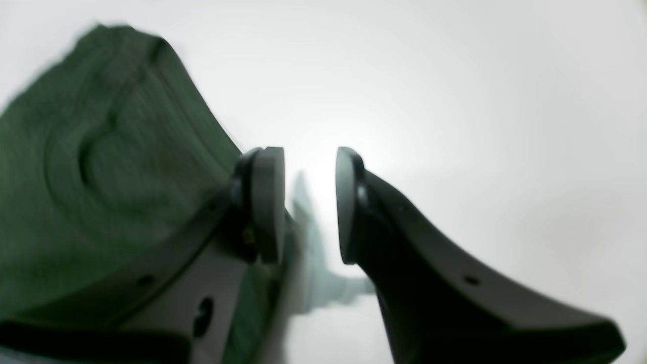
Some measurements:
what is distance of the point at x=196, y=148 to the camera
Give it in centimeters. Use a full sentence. The camera sees the point at x=196, y=148 at a depth of 18.7 cm.
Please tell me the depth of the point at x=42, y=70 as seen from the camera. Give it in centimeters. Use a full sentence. From the lens, the point at x=42, y=70 is about 18.6 cm away.
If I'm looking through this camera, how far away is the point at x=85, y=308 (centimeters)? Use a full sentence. The distance from the camera to the point at x=85, y=308 comes out to 4.7 cm.
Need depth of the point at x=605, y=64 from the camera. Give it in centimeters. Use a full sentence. Judging by eye, the point at x=605, y=64 is 18.4 cm from the camera.
